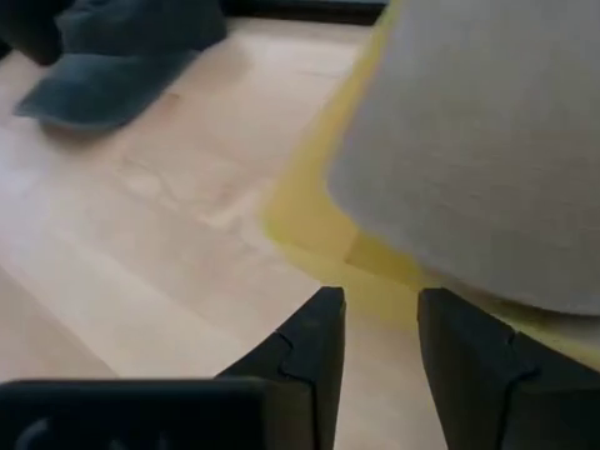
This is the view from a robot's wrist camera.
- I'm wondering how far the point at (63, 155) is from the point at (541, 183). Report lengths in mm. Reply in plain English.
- The distance separating the point at (541, 183) and the point at (63, 155) is roughly 387 mm.
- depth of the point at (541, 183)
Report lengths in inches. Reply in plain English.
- Seen from the camera, the point at (541, 183) lies at a depth of 4.3 in.
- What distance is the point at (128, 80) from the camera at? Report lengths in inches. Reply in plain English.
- The point at (128, 80) has a depth from the camera of 14.7 in.
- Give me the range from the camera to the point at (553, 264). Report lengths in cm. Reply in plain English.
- The point at (553, 264) sits 11.3 cm from the camera.
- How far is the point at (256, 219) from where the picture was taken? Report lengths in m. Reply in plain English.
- In this image, the depth of the point at (256, 219) is roughly 0.249 m.
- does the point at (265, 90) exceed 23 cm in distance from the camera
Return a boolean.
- True
